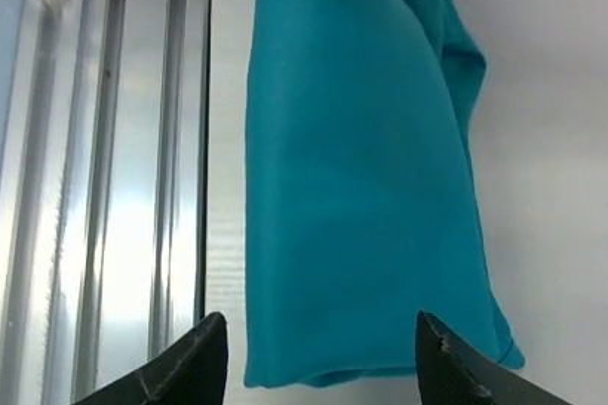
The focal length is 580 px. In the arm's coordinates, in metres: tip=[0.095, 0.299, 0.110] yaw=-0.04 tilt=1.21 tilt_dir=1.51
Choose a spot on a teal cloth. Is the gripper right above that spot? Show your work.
Teal cloth: pixel (367, 64)
Where the gripper would land: (312, 359)
Error right in the image ≈ 0.018 m
Error up in the image ≈ 0.101 m
Image right, in the arm's axes = (cos(yaw), sin(yaw)) = (cos(-0.04), sin(-0.04)) = (0.999, -0.040)
Image up, in the arm's axes = (-sin(yaw), cos(yaw)) = (0.040, 0.999)
Move = error right × image right + error up × image up = 0.018 × (0.999, -0.040) + 0.101 × (0.040, 0.999) = (0.022, 0.100) m
New position = tip + move = (0.095, 0.299) + (0.022, 0.100) = (0.117, 0.399) m
Distance to move = √(0.022² + 0.100²) = 0.102 m
Lined up (within 0.02 m)? 0.102 ≥ 0.02, so no
